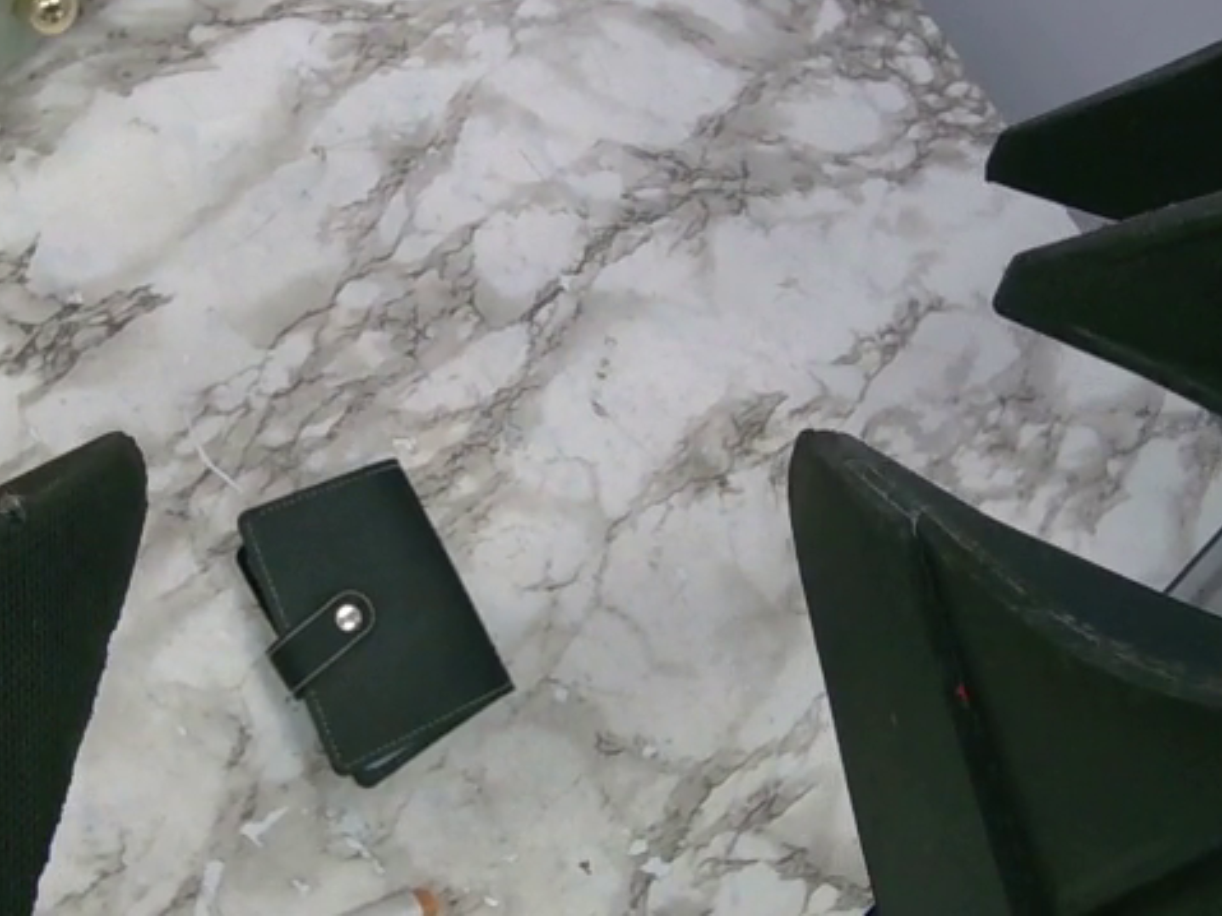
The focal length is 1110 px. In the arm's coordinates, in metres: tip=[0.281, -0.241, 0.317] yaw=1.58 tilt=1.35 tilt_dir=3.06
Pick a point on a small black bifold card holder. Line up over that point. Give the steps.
Small black bifold card holder: at (386, 659)
Spot straight below the gripper: (174, 713)
Offset right in the picture: about 0.074 m
Offset up in the picture: about 0.020 m
Picture right, in the arm's axes = (cos(yaw), sin(yaw)) = (cos(1.58), sin(1.58)) = (-0.009, 1.000)
Picture up, in the arm's axes = (-sin(yaw), cos(yaw)) = (-1.000, -0.009)
Move = offset right * picture right + offset up * picture up = 0.074 * (-0.009, 1.000) + 0.020 * (-1.000, -0.009) = (-0.021, 0.074) m
Goal = tip + move = (0.281, -0.241) + (-0.021, 0.074) = (0.260, -0.167) m
Length of the move = sqrt((-0.021)^2 + 0.074^2) = 0.077 m
Lined up before moving (within 0.02 m)? 0.077 >= 0.02, so no
